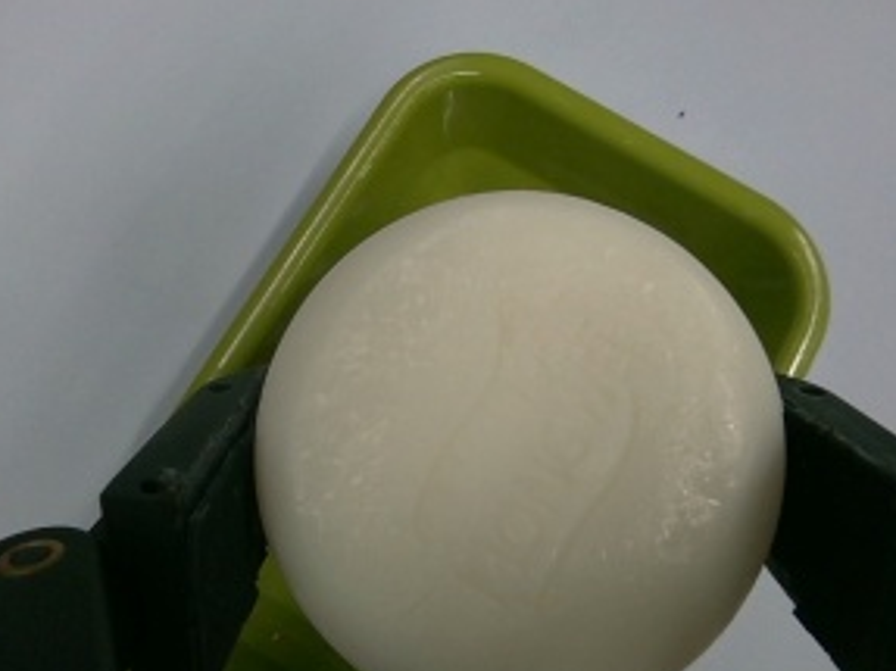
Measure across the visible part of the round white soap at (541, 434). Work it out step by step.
Physical size ~ 6.0 cm
Edge pixels: (332, 644), (703, 273)
Size in the image = sqrt((703 - 332)**2 + (644 - 273)**2) = 525 px
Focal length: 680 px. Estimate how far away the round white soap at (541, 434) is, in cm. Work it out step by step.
Distance from the camera = focal length * physical size / size in the image = 680 * 6.0 / 525 = 7.8 cm
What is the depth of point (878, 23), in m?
0.19
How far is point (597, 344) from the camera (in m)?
0.07
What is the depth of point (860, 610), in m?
0.07
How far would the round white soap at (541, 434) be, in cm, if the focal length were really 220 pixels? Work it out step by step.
Distance from the camera = focal length * physical size / size in the image = 220 * 6.0 / 525 = 2.5 cm
